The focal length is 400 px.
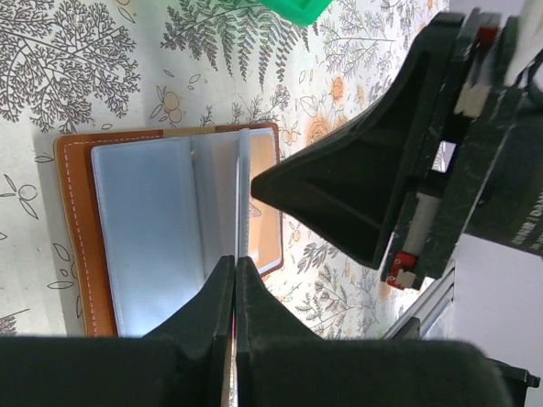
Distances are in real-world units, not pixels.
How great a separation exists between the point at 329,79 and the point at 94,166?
0.23 m

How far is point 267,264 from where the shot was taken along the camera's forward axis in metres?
0.28

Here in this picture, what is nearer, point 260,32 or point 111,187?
point 111,187

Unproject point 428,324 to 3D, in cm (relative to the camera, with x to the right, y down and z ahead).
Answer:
(24.3, 18.9, 62.3)

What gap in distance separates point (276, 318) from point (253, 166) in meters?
0.17

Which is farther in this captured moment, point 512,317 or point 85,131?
point 512,317

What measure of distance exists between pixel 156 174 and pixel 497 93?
0.470ft

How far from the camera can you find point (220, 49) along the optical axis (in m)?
0.23

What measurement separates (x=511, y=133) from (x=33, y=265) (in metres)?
0.19

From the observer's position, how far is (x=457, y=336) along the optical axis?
2.450 feet

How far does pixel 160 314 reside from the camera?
198 mm

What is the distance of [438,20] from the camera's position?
14.6 centimetres

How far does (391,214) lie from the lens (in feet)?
0.54

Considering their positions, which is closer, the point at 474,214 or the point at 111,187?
the point at 474,214

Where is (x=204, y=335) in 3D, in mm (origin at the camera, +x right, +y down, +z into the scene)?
(-13, 26, 75)

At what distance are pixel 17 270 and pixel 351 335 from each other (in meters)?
0.33

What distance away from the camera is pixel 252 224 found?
26.4cm

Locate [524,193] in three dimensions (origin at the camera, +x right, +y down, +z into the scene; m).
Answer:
(0.084, -0.003, 0.138)

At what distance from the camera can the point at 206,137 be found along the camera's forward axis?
22.1 cm

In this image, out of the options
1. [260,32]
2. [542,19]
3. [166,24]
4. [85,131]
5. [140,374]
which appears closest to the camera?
[140,374]

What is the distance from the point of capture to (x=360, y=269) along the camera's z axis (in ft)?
1.34

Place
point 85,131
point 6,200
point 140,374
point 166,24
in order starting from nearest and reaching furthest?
point 140,374
point 6,200
point 85,131
point 166,24

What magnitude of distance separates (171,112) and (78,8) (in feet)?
0.21
